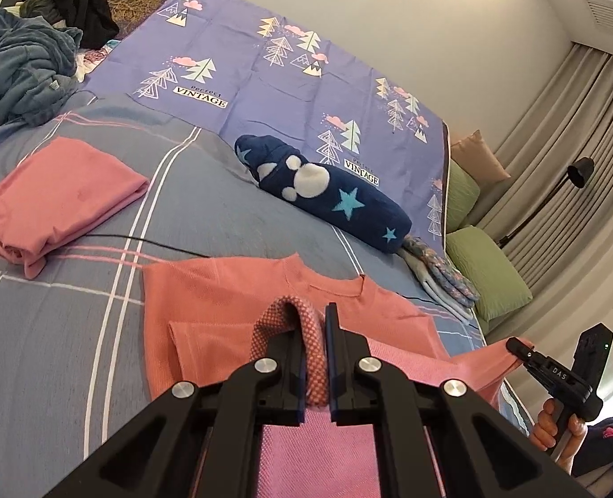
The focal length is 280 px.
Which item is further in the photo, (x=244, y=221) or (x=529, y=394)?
(x=529, y=394)

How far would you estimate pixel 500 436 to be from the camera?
42 millimetres

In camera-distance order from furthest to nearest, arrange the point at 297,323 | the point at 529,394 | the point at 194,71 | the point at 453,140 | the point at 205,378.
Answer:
the point at 453,140 → the point at 529,394 → the point at 194,71 → the point at 205,378 → the point at 297,323

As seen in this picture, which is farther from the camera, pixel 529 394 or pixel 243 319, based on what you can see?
pixel 529 394

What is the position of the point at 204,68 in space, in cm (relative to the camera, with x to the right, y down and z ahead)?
(-34.1, -58.0, 70.8)

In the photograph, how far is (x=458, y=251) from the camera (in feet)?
4.073

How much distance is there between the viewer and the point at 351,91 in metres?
0.986

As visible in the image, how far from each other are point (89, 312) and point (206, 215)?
0.189 metres

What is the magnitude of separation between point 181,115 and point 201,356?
61.9 centimetres

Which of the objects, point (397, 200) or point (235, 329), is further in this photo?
point (397, 200)

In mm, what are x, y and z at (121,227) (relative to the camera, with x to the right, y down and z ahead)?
(-193, -21, 239)

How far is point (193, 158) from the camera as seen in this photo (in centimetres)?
41.5

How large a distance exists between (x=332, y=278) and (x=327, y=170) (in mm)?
211

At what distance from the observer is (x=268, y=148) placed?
461 millimetres

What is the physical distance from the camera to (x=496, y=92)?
45.85 inches

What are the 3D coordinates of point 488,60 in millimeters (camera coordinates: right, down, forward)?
(1038, -1092, 1038)

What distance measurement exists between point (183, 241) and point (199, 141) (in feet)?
1.210

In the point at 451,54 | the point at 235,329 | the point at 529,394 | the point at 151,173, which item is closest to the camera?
the point at 235,329

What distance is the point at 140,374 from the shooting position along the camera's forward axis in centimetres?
15.6

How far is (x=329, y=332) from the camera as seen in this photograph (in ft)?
0.316

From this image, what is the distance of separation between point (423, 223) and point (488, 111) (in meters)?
0.971

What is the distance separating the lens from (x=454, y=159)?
1.305 metres

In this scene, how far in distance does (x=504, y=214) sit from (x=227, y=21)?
171.6 cm
